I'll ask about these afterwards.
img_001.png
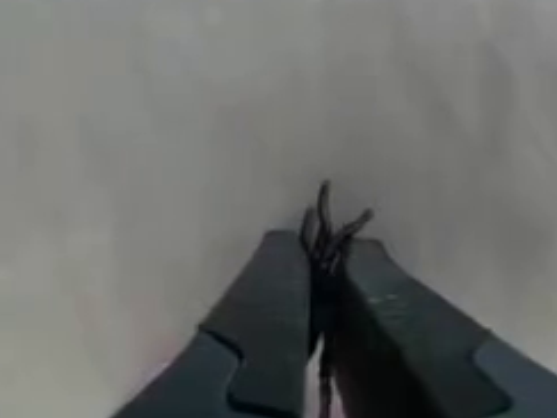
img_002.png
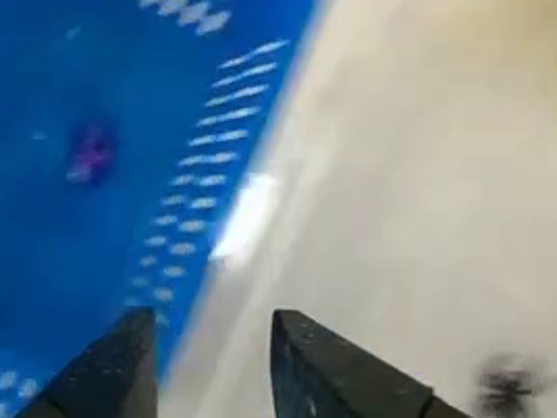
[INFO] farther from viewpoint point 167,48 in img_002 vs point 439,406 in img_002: point 167,48 in img_002
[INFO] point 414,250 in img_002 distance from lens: 0.258 meters
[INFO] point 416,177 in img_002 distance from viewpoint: 0.259 meters
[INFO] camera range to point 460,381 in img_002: 0.263 meters
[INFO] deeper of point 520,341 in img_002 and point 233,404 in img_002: point 520,341 in img_002
